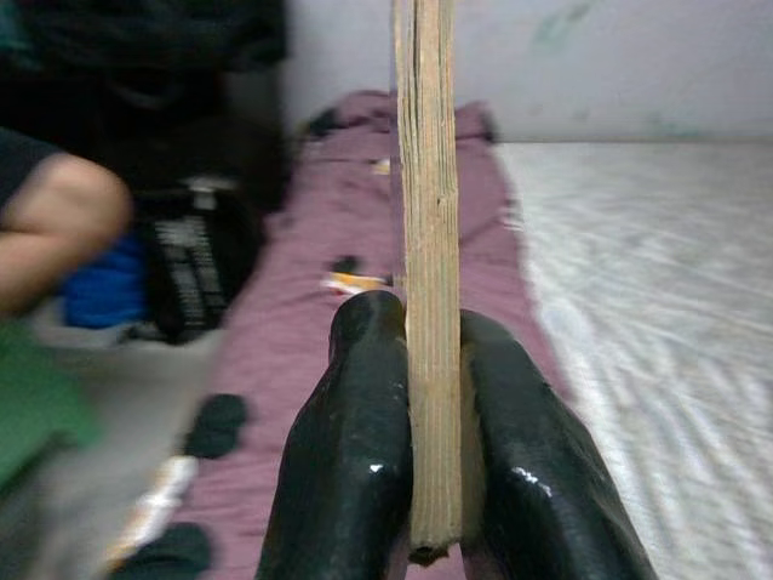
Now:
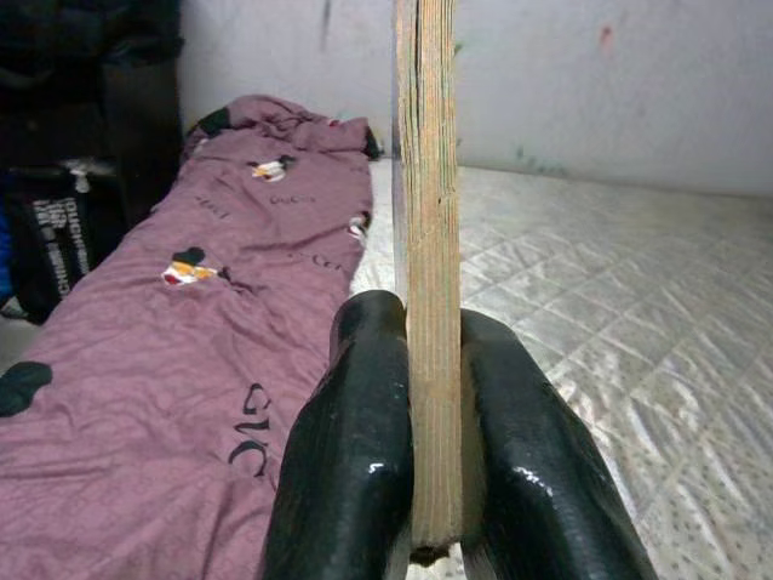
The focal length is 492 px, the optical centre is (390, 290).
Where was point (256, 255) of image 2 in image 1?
hidden
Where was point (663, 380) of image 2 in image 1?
out of view
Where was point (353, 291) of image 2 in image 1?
[530, 290]
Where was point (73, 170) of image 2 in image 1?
[196, 187]
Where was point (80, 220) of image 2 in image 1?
[210, 238]
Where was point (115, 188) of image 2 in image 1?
[234, 200]
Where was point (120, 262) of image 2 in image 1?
[276, 278]
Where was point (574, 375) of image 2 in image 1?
out of view
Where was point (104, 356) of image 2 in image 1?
[299, 384]
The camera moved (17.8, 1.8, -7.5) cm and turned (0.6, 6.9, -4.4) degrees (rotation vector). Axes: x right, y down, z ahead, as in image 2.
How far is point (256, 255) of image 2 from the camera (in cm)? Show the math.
In image 1: hidden, so can't triangulate
Depth by eye ≈ 81.1 cm
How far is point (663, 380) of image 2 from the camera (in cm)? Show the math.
In image 1: out of view, so can't triangulate
Depth by eye ≈ 69.6 cm
